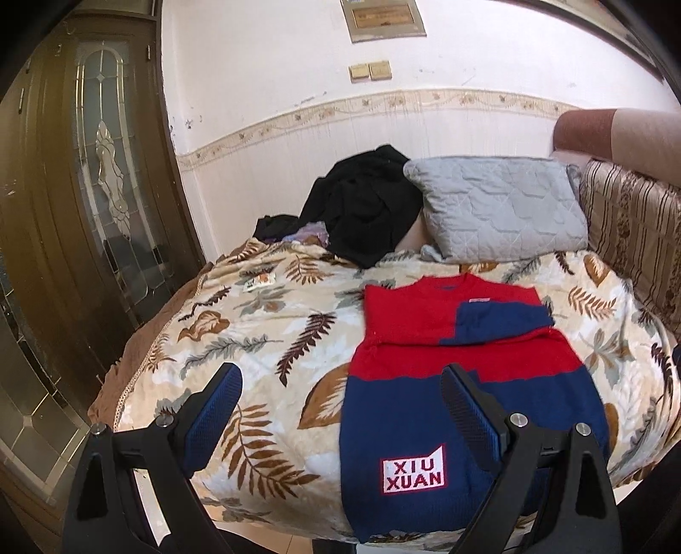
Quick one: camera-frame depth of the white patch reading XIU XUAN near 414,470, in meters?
0.239 m
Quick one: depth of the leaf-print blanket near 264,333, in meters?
0.535 m
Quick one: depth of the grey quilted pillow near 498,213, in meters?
0.607 m
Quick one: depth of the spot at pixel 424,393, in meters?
0.333 m
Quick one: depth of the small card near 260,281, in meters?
0.743 m
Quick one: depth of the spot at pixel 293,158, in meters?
1.049 m
